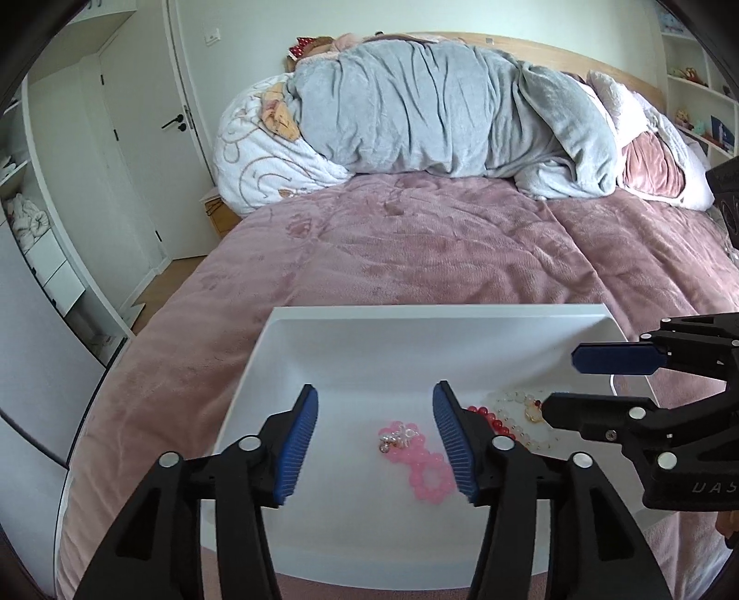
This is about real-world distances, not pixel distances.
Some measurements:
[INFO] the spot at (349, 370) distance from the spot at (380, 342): 4.6 centimetres
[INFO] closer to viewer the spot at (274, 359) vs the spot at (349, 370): The spot at (274, 359)
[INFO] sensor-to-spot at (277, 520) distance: 17.9 centimetres
